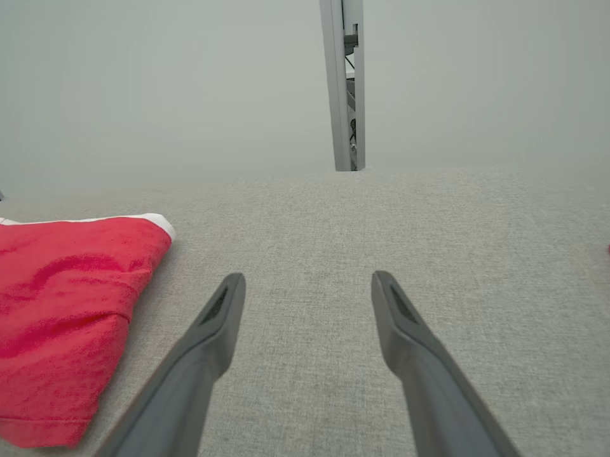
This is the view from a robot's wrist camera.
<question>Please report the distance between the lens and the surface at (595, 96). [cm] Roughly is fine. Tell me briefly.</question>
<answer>About 53 centimetres.</answer>
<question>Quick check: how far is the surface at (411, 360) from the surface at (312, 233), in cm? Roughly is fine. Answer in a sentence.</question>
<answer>It comes to 20 centimetres.</answer>
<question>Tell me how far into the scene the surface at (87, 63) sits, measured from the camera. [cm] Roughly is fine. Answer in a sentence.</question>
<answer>Its depth is about 66 centimetres.</answer>
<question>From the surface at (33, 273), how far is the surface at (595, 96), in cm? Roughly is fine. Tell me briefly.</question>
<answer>Around 79 centimetres, point to point.</answer>
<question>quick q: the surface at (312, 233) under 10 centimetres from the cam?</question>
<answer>No</answer>
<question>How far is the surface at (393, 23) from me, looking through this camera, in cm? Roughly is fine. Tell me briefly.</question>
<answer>Close to 55 centimetres.</answer>
